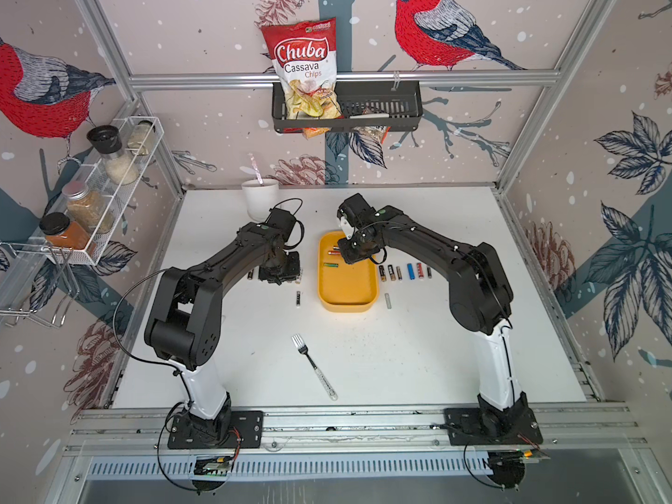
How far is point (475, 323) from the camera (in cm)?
55.5
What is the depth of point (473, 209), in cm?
118.6
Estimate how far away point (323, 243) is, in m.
0.998
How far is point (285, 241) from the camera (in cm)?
80.1
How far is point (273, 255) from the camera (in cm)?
70.5
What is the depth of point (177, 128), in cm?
109.8
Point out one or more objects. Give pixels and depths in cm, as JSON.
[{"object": "small clear spice jar", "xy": [142, 132], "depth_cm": 88.4}, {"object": "clear acrylic spice rack", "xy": [118, 156], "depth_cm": 77.1}, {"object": "silver metal fork", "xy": [300, 345], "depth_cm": 87.0}]
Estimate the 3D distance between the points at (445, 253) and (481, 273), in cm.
8.4
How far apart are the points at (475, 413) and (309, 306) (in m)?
0.464
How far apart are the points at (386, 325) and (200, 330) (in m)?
0.565
